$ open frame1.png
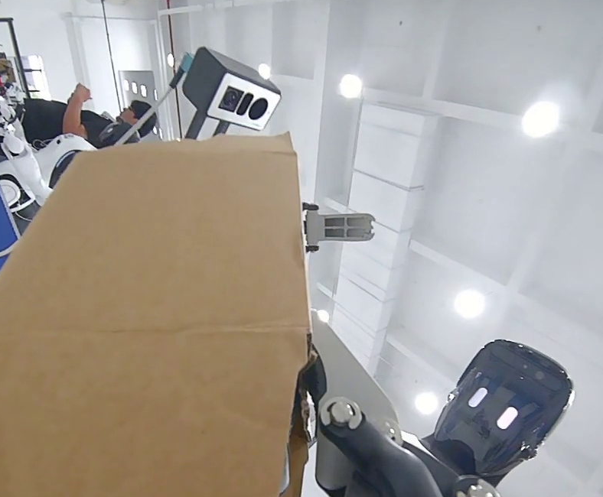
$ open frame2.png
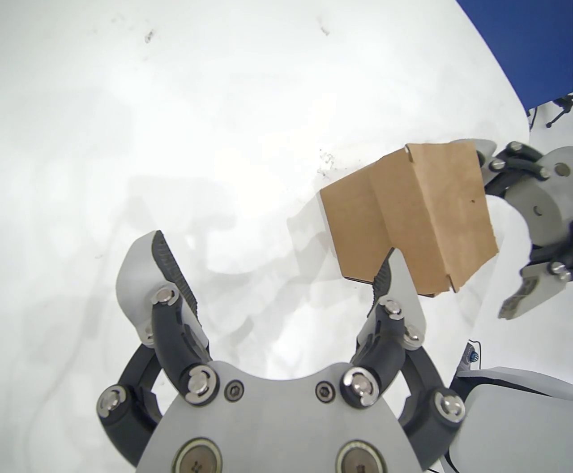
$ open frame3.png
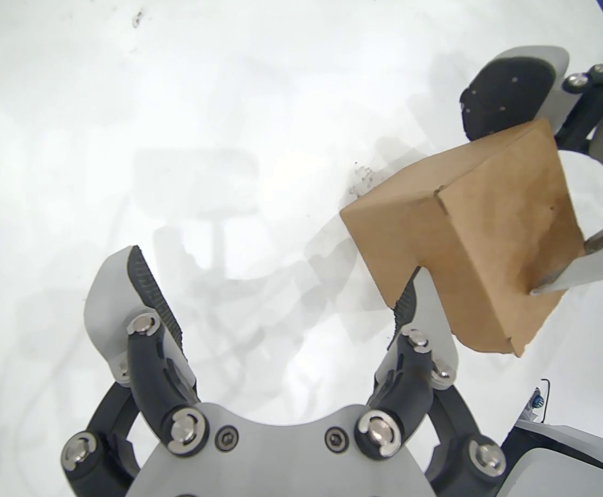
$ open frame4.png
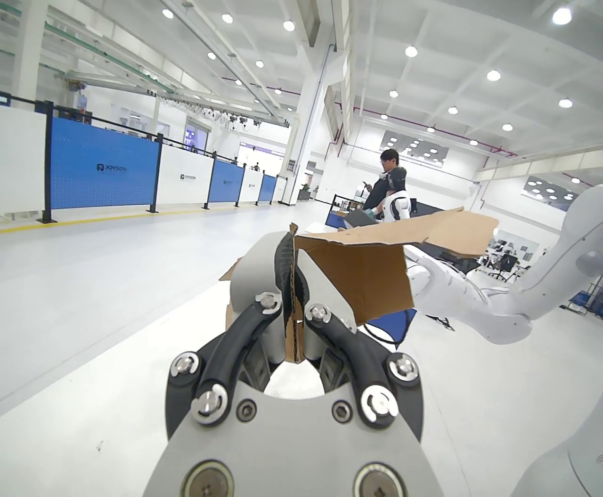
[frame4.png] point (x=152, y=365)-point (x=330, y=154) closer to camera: Point (x=152, y=365)
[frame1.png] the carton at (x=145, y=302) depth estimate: 0.3 feet
